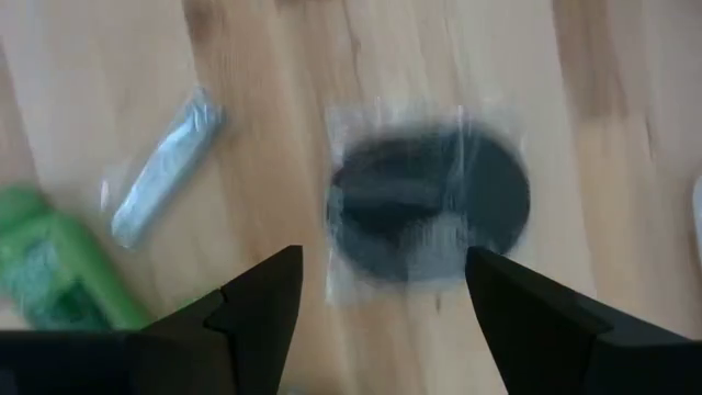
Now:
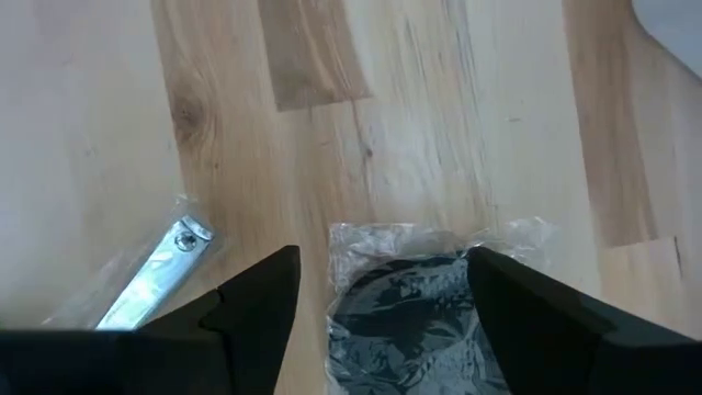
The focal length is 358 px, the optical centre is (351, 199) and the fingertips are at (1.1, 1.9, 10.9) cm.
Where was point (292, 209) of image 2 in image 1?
[291, 92]
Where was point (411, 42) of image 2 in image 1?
out of view
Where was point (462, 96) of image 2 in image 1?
out of view
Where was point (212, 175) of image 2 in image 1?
[221, 64]
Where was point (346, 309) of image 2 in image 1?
[341, 176]
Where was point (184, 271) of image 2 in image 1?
[196, 152]
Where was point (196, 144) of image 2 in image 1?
[207, 38]
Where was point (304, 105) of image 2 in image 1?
[299, 4]
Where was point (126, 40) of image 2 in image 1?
out of view
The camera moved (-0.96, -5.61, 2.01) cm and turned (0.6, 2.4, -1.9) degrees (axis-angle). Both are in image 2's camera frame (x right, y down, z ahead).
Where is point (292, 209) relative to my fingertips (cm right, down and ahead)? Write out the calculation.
In image 1: (291, 92)
Lens distortion: small
Corrected for the turn = (291, 92) rotated by (-0.6, -2.4, 1.9) degrees = (279, 93)
Disparity in y = 93 - 209 = -116 px
Pixels from centre = 93 - 199 = -106 px
Depth = (focal length * move down - pixels from centre * move ahead) / disparity = (358 * (-5.61) - (-106) * 2.01) / (-116) = (-2008.38 - (-213.06)) / (-116) = -1795.32 / (-116) = 15.5 cm
Right of the camera = (x - centre x) * depth / focal length = (292 - 351) * 15.5 / 358 = -2.6 cm
Down from the camera = (y - centre y) * depth / focal length = (209 - 199) * 15.5 / 358 = 0.4 cm
From the fingertips = (right, down, depth) - fingertips = (-2.6, 0.4, 15.5) - (1.1, 1.9, 10.9) = (-3.7, -1.5, 4.6) cm
Would the fingertips close on that exact spot? no
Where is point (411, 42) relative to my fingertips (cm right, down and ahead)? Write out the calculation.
In image 1: out of view, so can't triangulate
Estimated depth ~ 15.8 cm
Right of the camera = (x - centre x) * depth / focal length = (411 - 351) * 15.8 / 358 = 2.6 cm
Down from the camera = (y - centre y) * depth / focal length = (42 - 199) * 15.8 / 358 = -6.9 cm
From the fingertips = (right, down, depth) - fingertips = (2.6, -6.9, 15.8) - (1.1, 1.9, 10.9) = (1.5, -8.8, 4.9) cm
Would the fingertips close on that exact spot? no
